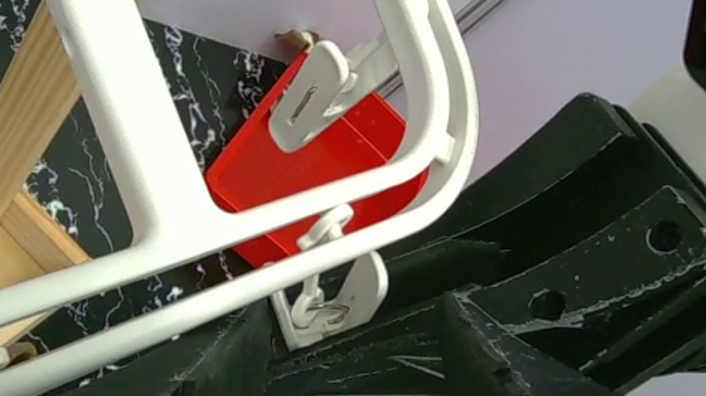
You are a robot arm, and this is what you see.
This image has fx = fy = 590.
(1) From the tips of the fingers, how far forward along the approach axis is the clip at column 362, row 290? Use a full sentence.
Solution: Along the tool axis, the clip at column 362, row 290 sits beyond the tool tip by 1.3 cm.
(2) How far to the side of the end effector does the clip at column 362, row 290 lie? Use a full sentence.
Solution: The lateral move that lines the hand up with the clip at column 362, row 290 is 0.3 cm right.
